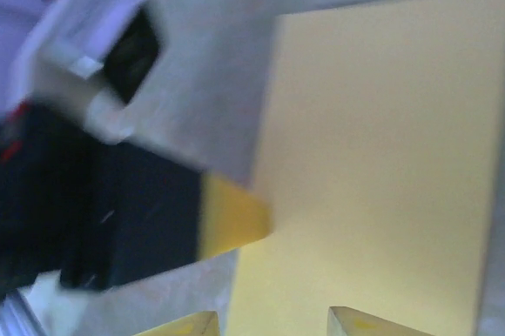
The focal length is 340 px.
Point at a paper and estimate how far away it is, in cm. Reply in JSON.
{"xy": [386, 157], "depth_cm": 15.6}
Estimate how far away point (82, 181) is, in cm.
13.3
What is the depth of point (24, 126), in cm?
11.4
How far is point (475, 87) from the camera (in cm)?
13.5
